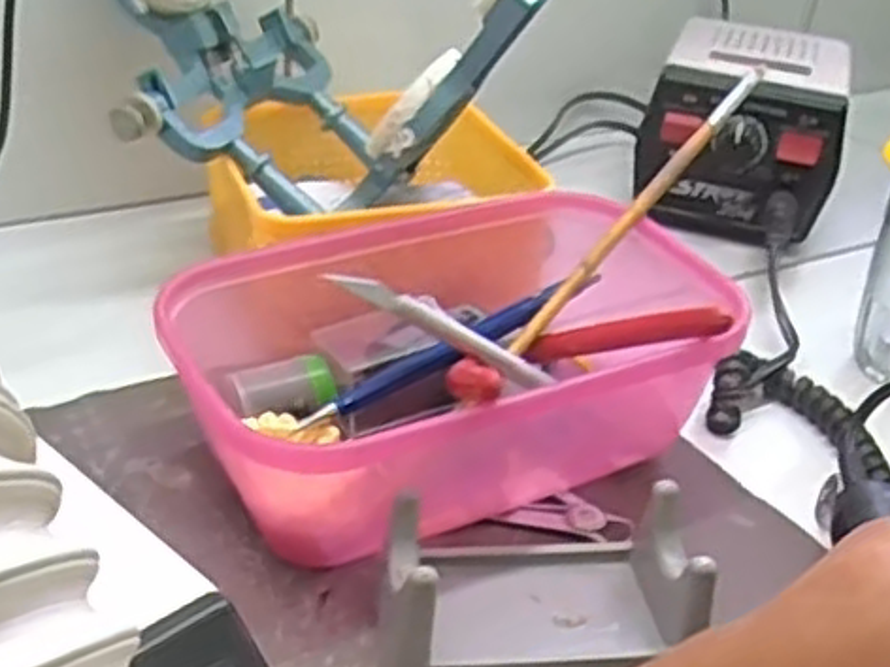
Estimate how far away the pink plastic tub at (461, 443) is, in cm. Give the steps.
Edges: (206, 440), (734, 281)
True size ≈ 20.3 cm
Size in pixels = sqrt((734 - 206)^2 + (440 - 281)^2) = 551 px
Focal length ≈ 1080 px
Distance = focal length * true size / size in pixels = 1080 * 20.3 / 551 = 39.8 cm
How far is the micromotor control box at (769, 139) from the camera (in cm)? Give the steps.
Edges: (741, 23), (741, 241)
True size ≈ 12.0 cm
Size in pixels = 241 - 23 = 218 px
Distance = focal length * true size / size in pixels = 1080 * 12.0 / 218 = 59.4 cm
